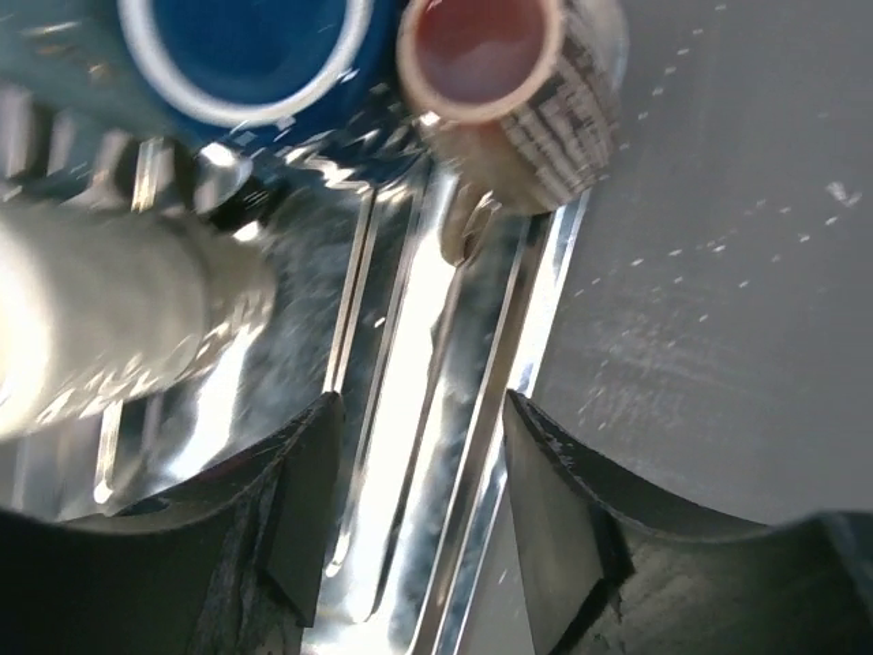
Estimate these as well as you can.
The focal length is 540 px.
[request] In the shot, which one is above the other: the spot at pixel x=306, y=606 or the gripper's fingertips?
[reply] the gripper's fingertips
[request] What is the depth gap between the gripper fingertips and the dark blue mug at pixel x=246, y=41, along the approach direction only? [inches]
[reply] 3.0
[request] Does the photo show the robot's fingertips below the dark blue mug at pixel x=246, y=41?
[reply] yes
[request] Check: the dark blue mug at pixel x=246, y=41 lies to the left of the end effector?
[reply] yes
